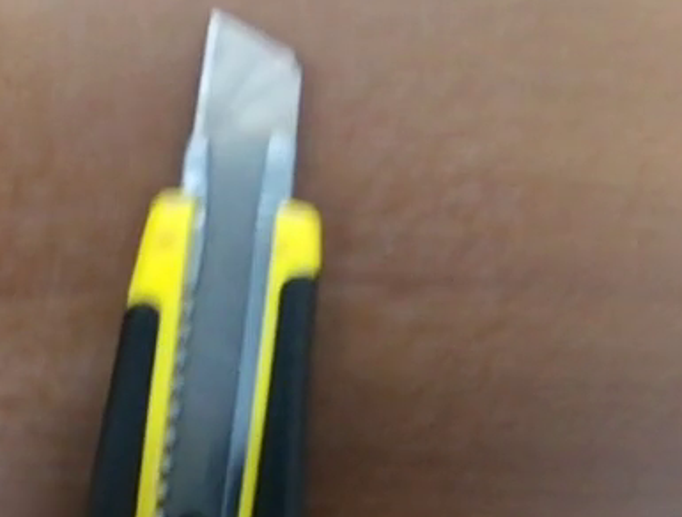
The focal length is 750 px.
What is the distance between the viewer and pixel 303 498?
108 millimetres

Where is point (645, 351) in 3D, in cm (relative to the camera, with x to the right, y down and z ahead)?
(6.0, 1.5, 13.4)

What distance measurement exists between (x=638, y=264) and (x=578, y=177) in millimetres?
20

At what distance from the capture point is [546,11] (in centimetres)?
15.4

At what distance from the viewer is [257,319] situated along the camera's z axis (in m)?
0.118

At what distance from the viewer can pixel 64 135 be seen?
0.431 feet

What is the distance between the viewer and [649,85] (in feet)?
0.501

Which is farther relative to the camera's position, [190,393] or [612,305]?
[612,305]

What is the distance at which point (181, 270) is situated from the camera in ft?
0.382

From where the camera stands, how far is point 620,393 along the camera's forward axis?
0.131 meters

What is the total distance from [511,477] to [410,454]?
0.019 metres

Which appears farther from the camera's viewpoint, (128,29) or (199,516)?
(128,29)

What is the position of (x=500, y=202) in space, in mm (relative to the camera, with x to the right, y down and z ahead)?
(30, -11, 138)

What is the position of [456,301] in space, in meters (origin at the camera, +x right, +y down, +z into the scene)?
(0.020, 0.007, 0.131)

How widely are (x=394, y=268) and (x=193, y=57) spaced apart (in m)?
0.055

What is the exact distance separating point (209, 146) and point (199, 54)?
23 mm

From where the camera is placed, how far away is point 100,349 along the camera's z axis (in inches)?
4.74

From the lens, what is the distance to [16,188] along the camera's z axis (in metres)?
0.127

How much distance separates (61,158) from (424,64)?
0.072m

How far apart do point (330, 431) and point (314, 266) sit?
0.027 m

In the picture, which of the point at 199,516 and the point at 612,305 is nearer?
the point at 199,516
